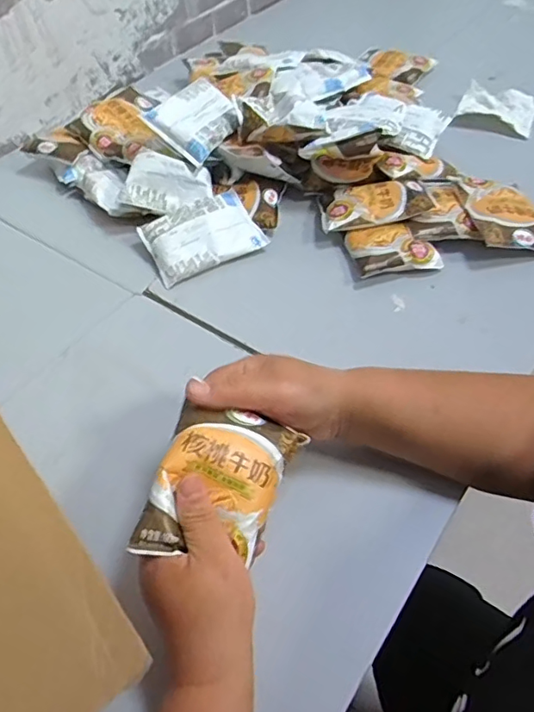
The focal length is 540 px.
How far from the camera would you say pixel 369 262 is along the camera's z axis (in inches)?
23.54

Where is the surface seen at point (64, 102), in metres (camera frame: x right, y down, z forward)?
(-0.329, -0.411, 0.875)

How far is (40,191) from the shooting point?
76.1cm

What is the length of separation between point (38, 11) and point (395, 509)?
32.81 inches

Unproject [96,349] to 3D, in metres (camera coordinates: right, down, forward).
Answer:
(-0.177, -0.007, 0.562)

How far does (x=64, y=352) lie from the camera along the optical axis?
56.0 cm

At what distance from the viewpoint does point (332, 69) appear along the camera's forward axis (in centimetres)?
80.6

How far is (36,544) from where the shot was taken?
31.4 cm

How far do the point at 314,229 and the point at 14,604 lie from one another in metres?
0.51

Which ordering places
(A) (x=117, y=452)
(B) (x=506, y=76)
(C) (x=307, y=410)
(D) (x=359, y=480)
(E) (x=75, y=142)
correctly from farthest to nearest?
(B) (x=506, y=76), (E) (x=75, y=142), (A) (x=117, y=452), (D) (x=359, y=480), (C) (x=307, y=410)

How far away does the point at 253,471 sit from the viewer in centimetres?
37.3

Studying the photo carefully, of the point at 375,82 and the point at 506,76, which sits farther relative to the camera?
the point at 506,76

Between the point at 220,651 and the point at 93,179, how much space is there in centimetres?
61.3

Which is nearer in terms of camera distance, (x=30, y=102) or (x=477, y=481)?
(x=477, y=481)

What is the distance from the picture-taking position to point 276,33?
1.52 meters

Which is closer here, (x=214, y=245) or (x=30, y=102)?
(x=214, y=245)

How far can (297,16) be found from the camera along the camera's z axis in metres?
1.47

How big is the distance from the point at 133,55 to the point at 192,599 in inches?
36.47

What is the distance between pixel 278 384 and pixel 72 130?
59.3 cm

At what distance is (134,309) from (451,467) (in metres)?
0.37

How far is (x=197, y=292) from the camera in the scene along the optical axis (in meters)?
0.62

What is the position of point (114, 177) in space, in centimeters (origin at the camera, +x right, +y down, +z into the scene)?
(-20.6, -24.1, 72.9)

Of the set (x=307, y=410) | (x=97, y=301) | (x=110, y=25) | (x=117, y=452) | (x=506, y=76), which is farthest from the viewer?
(x=506, y=76)
